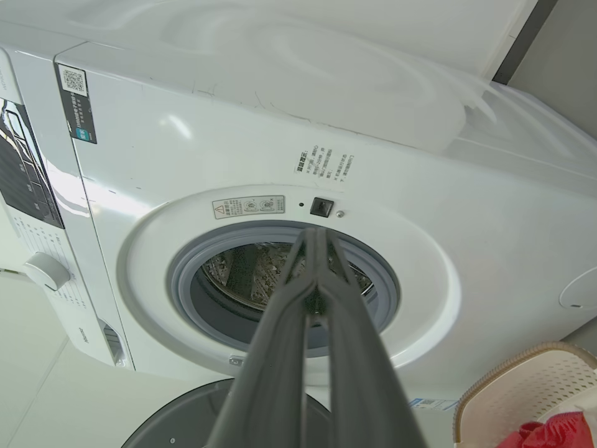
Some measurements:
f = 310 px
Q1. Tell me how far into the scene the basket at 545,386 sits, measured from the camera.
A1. roughly 444 mm

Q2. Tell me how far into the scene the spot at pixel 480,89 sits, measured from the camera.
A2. roughly 572 mm

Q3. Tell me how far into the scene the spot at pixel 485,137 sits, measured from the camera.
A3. roughly 334 mm

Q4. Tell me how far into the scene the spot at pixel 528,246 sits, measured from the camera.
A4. roughly 333 mm

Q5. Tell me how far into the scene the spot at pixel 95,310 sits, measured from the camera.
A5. roughly 486 mm

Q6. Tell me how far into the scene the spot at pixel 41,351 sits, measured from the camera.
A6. roughly 1094 mm

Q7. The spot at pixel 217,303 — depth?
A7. roughly 571 mm

